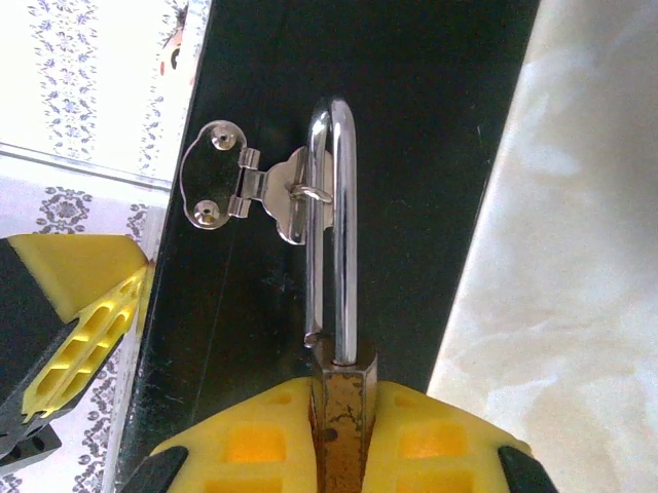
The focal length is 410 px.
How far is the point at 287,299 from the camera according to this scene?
0.107 m

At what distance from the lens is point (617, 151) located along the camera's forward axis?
89 mm

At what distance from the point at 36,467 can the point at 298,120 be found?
69.7 cm

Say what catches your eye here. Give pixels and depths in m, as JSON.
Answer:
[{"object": "silvery metal hasp", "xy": [257, 190], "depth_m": 0.099}, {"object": "tiny brass-gold padlock", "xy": [343, 420], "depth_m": 0.075}]

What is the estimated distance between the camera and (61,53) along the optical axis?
1.643ft

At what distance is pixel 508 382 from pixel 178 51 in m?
0.440

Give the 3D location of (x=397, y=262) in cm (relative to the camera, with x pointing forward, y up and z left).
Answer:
(11.4, -0.3, -1.9)

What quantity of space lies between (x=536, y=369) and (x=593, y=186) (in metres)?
0.045

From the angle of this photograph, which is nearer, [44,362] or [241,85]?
[241,85]

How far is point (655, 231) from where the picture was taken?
0.080 m

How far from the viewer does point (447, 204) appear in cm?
11.3

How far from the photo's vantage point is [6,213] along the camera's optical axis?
0.650 meters

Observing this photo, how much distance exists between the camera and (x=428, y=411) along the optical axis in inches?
2.97

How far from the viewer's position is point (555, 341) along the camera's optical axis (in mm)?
94

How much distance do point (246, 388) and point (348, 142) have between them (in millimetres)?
75

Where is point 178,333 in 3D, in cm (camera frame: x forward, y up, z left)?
(11.0, -2.3, 4.1)

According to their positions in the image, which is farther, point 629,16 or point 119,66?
point 119,66

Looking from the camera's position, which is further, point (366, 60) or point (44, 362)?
point (44, 362)
